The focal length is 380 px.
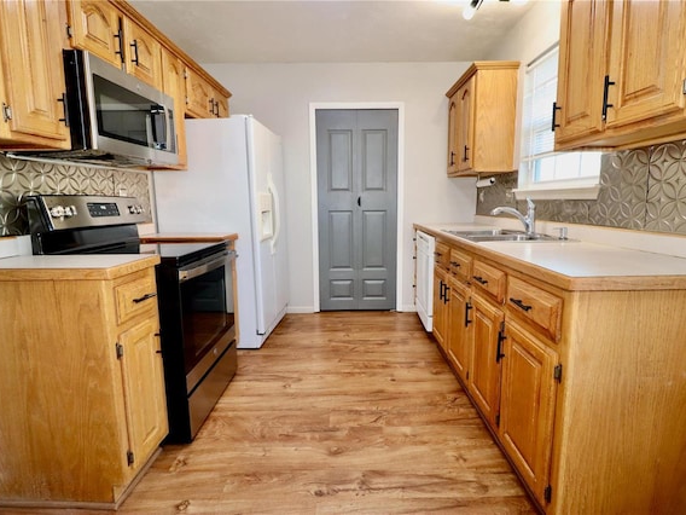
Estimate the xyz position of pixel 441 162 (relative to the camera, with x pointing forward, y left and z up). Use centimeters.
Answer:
(383, -99, 95)

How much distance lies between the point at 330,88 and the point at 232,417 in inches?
120

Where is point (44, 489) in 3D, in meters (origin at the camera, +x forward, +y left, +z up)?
(1.49, 1.14, -0.89)

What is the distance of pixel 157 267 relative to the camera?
1729mm

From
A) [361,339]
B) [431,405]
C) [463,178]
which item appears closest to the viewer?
[431,405]

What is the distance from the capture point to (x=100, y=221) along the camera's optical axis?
2136 millimetres

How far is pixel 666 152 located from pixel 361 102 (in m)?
2.72

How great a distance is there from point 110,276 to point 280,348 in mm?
1867

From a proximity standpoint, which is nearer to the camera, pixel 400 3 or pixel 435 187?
pixel 400 3

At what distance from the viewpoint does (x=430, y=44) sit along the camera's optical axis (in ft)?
10.7

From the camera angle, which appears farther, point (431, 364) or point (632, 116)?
point (431, 364)

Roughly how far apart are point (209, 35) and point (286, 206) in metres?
1.58

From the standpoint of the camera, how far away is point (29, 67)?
1464 mm

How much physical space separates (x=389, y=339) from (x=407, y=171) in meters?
1.70

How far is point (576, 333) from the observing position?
1.14 meters

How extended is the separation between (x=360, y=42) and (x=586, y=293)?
2925 millimetres

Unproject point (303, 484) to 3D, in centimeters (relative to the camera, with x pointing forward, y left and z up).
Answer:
(162, 16, -95)

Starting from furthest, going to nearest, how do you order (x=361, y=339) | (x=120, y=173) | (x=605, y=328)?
1. (x=361, y=339)
2. (x=120, y=173)
3. (x=605, y=328)

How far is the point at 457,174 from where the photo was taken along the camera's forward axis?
3544 mm

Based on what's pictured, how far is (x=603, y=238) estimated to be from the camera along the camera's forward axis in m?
1.88

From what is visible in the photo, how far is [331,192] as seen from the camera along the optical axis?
154 inches

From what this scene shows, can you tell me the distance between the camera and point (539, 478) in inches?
52.0
